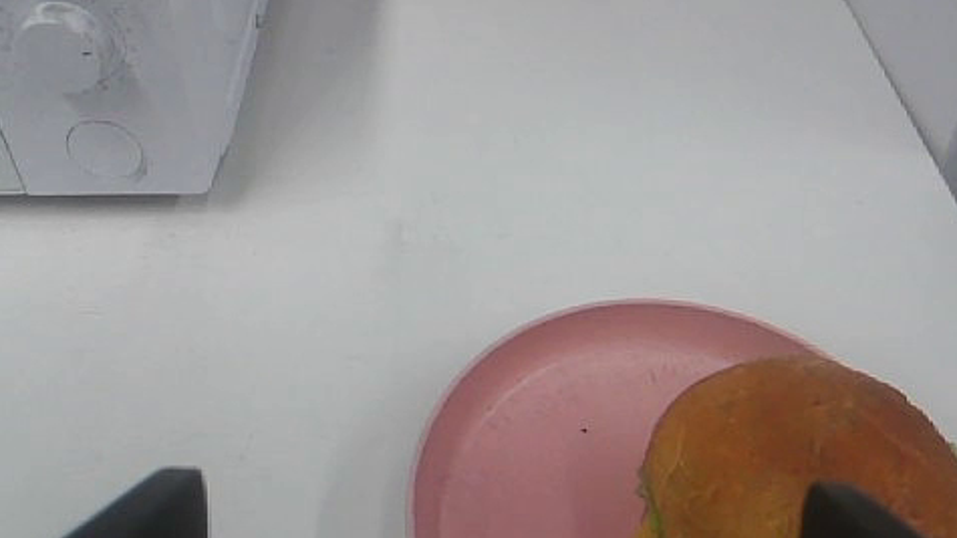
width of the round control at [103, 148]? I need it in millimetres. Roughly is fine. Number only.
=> 35
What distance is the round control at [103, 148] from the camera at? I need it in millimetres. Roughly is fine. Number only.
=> 499
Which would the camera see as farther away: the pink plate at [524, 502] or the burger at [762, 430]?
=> pink plate
